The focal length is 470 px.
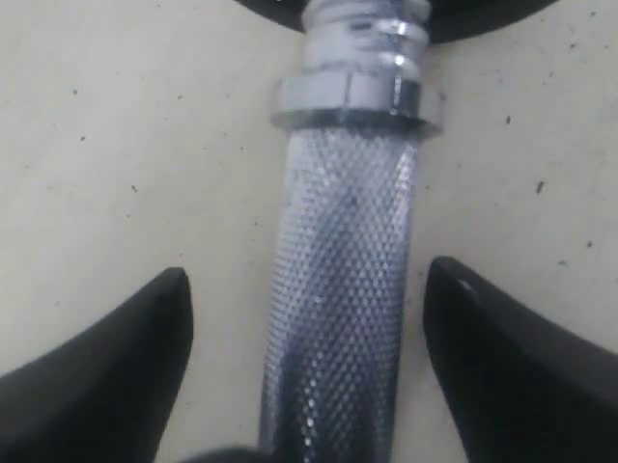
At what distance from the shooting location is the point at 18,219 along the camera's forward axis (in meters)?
0.18

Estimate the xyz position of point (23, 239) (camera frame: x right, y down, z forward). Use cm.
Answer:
(-10.5, 1.1, 17.8)

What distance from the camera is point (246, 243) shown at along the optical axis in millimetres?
148

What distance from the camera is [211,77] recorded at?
0.509 ft

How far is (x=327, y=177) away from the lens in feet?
0.28

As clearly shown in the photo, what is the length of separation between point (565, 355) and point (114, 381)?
0.251ft

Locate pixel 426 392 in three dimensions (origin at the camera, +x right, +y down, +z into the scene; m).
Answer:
(0.031, 0.048, 0.126)

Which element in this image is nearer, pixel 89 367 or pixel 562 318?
pixel 89 367

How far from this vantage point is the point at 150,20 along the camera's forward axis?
0.541ft

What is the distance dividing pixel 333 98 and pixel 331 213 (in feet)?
0.07

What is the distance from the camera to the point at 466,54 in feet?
0.41

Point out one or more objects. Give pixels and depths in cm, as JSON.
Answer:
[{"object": "chrome collar", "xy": [356, 96], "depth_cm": 7.8}]

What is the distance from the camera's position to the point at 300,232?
0.09 meters

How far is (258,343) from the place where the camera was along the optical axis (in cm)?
14.6

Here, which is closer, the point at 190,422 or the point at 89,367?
the point at 89,367

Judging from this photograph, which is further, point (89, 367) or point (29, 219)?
point (29, 219)

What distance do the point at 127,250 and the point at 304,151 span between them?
3.96 inches

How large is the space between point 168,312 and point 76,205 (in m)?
0.08
